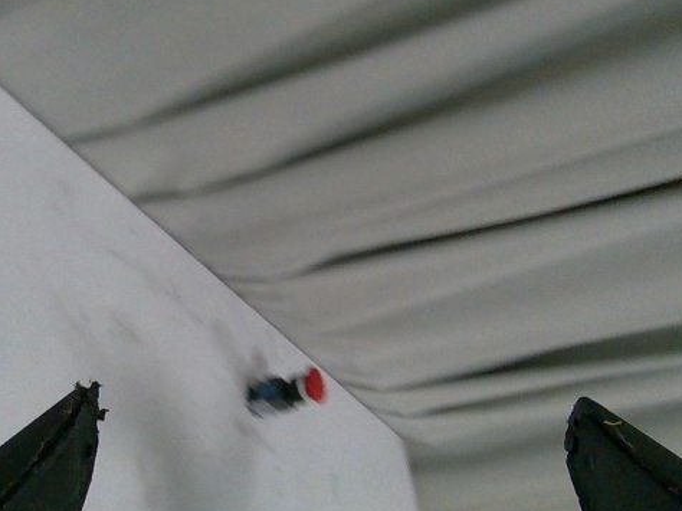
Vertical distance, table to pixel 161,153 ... 67 mm
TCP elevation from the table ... 232 mm
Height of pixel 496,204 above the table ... 279 mm
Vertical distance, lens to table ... 267 mm
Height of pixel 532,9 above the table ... 326 mm
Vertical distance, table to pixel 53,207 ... 0 mm
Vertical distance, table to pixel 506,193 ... 288 mm
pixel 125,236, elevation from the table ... 0 mm
